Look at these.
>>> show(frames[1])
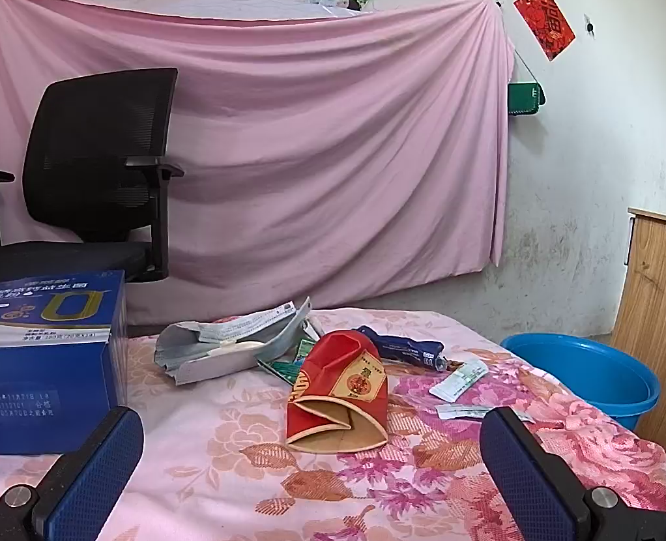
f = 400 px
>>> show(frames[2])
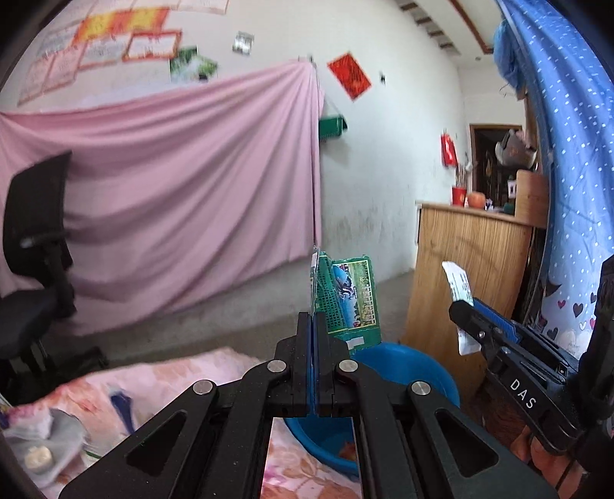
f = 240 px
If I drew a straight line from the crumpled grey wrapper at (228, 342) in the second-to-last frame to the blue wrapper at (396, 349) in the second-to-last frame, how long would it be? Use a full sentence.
The real-world distance between the crumpled grey wrapper at (228, 342) in the second-to-last frame and the blue wrapper at (396, 349) in the second-to-last frame is approximately 6.2 inches.

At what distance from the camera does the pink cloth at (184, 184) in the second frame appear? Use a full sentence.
The scene depth at the pink cloth at (184, 184) in the second frame is 31.9 inches.

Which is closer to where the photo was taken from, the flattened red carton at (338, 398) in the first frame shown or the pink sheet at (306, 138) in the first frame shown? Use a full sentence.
Comparing the flattened red carton at (338, 398) in the first frame shown and the pink sheet at (306, 138) in the first frame shown, the smaller distance from the camera belongs to the flattened red carton.

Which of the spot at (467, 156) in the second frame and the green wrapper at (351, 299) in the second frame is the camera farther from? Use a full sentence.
As for the spot at (467, 156) in the second frame and the green wrapper at (351, 299) in the second frame, the farther away is the spot at (467, 156) in the second frame.

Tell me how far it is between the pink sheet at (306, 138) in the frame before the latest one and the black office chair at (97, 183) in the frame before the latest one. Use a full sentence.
The black office chair at (97, 183) in the frame before the latest one lies at a distance from the pink sheet at (306, 138) in the frame before the latest one of about 23.7 inches.

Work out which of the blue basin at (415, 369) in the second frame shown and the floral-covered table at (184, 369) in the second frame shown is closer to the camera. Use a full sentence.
Looking at the blue basin at (415, 369) in the second frame shown and the floral-covered table at (184, 369) in the second frame shown, what sits nearer the lens is the floral-covered table.

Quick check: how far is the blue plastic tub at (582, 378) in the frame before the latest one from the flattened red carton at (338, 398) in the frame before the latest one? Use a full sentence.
As the crow flies, the blue plastic tub at (582, 378) in the frame before the latest one to the flattened red carton at (338, 398) in the frame before the latest one is 20.8 inches.

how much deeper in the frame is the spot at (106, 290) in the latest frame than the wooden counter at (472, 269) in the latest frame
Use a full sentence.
From the viewpoint, the spot at (106, 290) in the latest frame is farther than the wooden counter at (472, 269) in the latest frame by approximately 3.8 inches.

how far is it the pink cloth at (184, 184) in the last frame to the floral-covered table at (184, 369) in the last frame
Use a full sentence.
The actual distance between the pink cloth at (184, 184) in the last frame and the floral-covered table at (184, 369) in the last frame is close to 30.1 inches.

